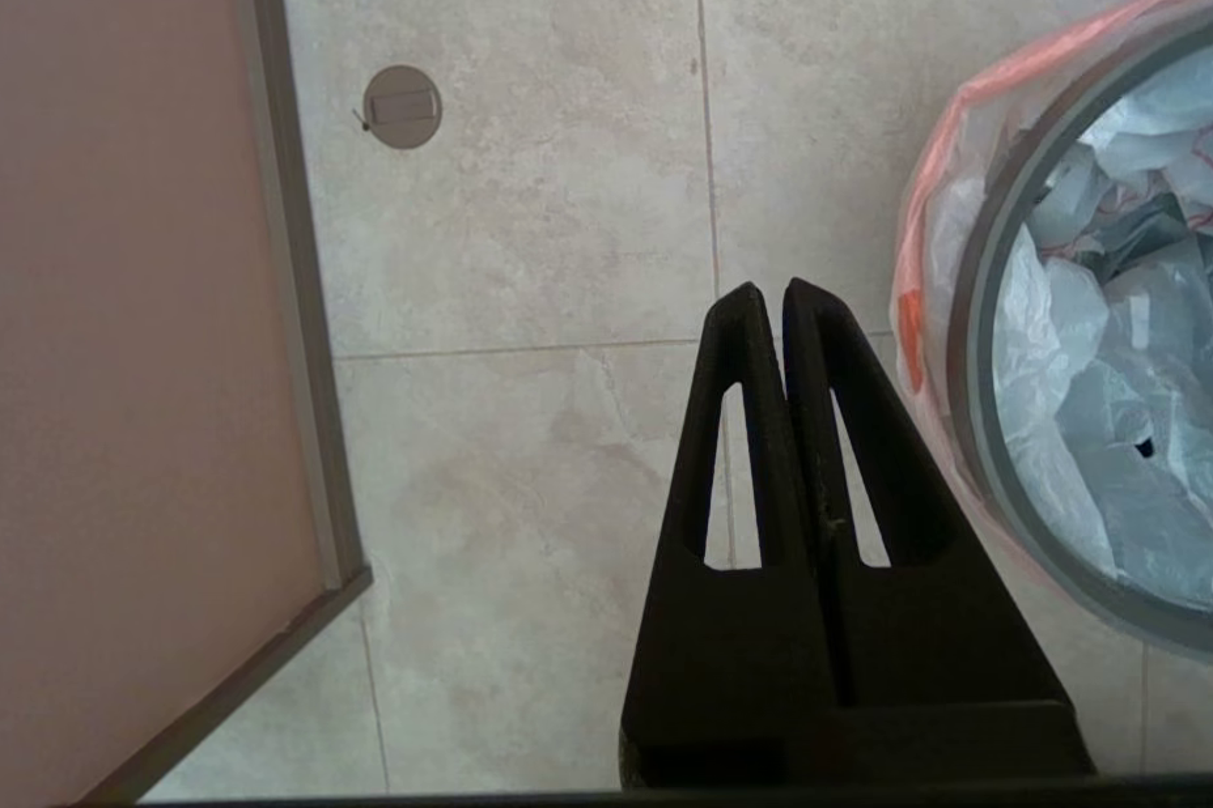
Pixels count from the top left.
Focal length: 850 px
What gripper opening do I need for the floor drain at column 399, row 100? No need to be exact.
=> 0.06 m
